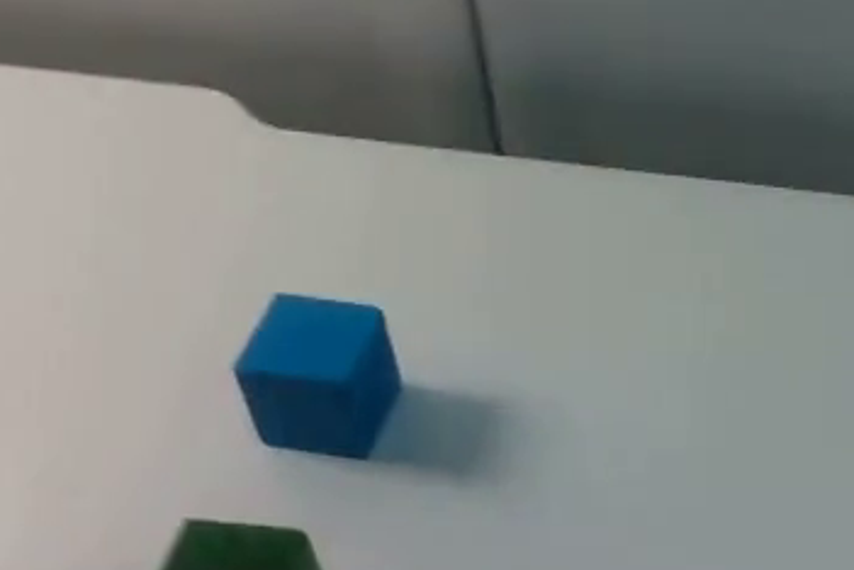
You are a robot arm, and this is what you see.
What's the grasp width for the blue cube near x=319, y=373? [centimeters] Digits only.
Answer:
7.1
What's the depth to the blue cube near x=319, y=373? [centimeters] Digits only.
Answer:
62.0
